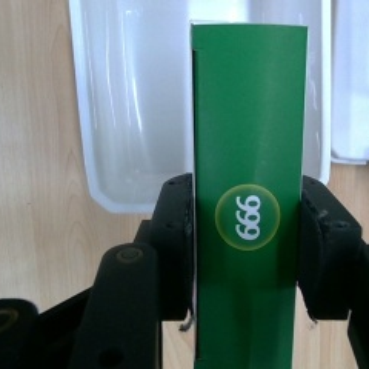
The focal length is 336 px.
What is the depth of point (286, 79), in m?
0.080
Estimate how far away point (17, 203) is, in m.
0.354
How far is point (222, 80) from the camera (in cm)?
8.1
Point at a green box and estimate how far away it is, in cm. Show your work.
Location: (249, 185)
Edges: (196, 196), (298, 196)
Span in the image = 298 - 196 = 102 px
True span ≈ 2.6 cm
Distance = focal length · true span / span in the image = 336 · 2.6 / 102 = 8.6 cm
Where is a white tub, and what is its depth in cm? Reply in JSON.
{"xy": [117, 108], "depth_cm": 34.7}
